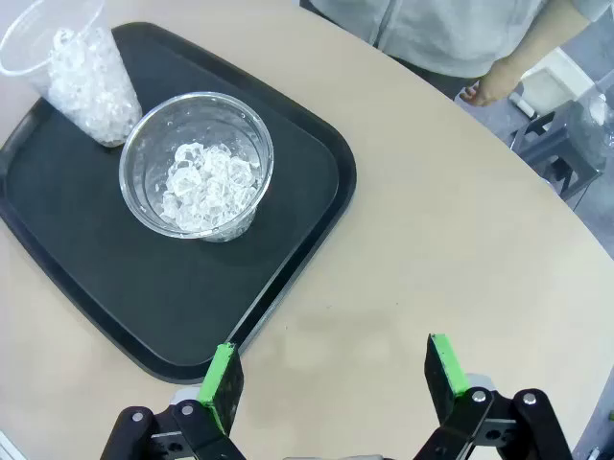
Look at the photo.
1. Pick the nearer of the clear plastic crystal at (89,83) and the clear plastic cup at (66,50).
clear plastic cup
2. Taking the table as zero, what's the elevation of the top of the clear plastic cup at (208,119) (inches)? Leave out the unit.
4.4
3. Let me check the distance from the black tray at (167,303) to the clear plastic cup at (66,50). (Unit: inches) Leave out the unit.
8.3
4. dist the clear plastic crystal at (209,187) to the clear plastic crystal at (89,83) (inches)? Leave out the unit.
4.8
